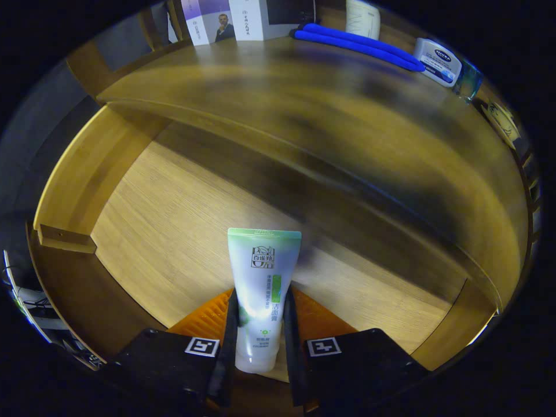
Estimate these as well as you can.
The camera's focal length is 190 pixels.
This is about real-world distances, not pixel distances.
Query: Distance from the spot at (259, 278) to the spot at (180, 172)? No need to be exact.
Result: 14 cm
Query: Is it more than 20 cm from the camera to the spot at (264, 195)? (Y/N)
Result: N
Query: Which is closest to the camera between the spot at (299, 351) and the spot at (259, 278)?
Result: the spot at (299, 351)
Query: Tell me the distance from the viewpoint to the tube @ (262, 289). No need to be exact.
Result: 11 cm
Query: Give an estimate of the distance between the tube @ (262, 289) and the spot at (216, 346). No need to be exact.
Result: 5 cm
